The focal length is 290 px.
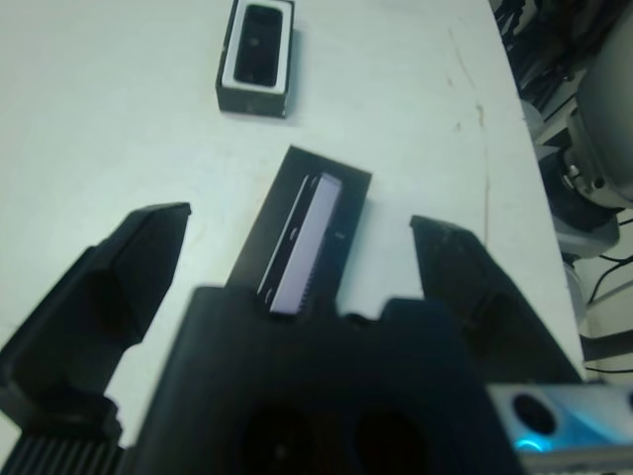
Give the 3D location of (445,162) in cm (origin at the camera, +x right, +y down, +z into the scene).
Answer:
(10.9, -5.7, 21.9)

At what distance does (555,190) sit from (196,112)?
0.364 metres

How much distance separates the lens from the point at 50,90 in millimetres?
225

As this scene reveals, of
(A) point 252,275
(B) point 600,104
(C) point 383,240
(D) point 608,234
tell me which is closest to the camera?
(A) point 252,275

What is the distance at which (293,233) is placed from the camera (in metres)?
0.162

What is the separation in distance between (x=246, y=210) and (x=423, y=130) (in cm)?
15.3

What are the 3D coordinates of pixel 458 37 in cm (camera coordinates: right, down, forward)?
(15.2, -19.3, 27.6)

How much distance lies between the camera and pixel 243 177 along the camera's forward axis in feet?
0.668

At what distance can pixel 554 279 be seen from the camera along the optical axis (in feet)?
0.617

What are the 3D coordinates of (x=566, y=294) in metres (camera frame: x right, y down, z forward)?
(0.171, 0.036, 0.185)

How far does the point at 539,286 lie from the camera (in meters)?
0.186

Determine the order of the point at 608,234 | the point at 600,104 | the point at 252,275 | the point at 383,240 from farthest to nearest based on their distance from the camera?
the point at 608,234 → the point at 600,104 → the point at 383,240 → the point at 252,275

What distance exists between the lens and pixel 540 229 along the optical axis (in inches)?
7.93

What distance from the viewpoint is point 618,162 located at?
0.772ft

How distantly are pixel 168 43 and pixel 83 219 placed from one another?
173 millimetres

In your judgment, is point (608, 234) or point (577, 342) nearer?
point (577, 342)

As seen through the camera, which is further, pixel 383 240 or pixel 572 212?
pixel 572 212

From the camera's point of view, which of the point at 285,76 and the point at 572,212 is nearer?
the point at 285,76

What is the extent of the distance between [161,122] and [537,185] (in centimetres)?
28.4

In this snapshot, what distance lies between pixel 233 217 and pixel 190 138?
0.074 meters

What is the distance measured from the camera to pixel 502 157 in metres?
0.223

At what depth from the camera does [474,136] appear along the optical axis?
230 millimetres

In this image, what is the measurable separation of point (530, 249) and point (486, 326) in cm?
16.5
